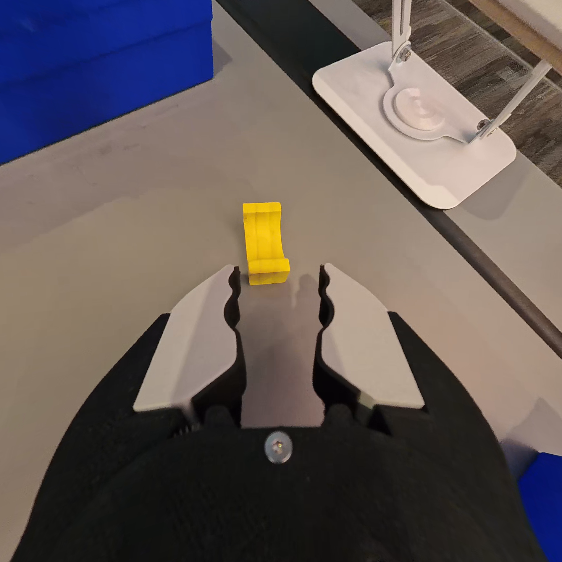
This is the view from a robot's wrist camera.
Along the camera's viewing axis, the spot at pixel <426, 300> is 21.6 centimetres out.
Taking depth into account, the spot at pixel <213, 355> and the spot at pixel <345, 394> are 4.1 centimetres apart.
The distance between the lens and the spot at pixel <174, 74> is 23.5 centimetres.
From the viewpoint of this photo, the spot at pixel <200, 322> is 8.8 centimetres away.
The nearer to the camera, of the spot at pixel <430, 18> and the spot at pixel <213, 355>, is the spot at pixel <213, 355>.
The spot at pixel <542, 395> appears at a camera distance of 20.1 centimetres.
